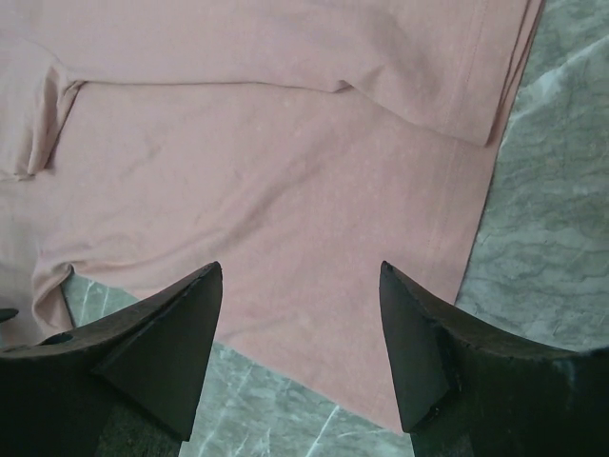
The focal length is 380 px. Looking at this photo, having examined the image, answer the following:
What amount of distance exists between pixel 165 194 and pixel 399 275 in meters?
0.271

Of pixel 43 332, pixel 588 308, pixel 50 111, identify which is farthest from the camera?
pixel 43 332

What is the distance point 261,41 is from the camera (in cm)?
27.7

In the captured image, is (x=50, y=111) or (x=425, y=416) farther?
(x=50, y=111)

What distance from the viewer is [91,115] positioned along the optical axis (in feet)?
1.214

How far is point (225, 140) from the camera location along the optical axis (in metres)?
0.302

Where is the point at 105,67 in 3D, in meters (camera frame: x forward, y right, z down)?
(0.352, -0.197, -0.152)

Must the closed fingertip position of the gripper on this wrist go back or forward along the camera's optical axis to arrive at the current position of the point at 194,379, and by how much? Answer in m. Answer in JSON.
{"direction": "back", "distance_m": 0.033}

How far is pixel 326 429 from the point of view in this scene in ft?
0.961

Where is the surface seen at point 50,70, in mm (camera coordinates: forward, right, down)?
(388, -274, -163)

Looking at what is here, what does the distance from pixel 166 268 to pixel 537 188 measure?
30.4cm

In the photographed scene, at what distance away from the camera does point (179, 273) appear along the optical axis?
13.48 inches

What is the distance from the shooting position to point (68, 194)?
40.2 centimetres

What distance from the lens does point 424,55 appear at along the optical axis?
9.02 inches

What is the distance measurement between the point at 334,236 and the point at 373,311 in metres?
0.060

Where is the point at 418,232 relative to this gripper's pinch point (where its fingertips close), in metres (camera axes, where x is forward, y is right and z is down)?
(0.094, 0.074, -0.014)

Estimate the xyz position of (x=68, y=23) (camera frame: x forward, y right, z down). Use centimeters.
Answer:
(36.8, -24.2, -20.2)

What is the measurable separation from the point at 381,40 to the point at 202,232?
0.675 feet

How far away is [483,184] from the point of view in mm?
223

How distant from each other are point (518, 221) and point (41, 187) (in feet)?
1.564

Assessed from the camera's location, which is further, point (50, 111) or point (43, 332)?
point (43, 332)

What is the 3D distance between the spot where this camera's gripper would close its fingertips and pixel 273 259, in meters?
0.149

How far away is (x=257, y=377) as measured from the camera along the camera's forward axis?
0.317 m

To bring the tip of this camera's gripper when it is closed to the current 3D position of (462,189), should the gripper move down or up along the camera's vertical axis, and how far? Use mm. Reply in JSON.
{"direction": "up", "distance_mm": 41}

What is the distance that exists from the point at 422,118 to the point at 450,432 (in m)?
0.198

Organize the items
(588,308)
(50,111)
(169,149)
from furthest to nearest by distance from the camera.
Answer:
(50,111) > (169,149) > (588,308)

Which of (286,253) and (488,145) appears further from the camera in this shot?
(286,253)
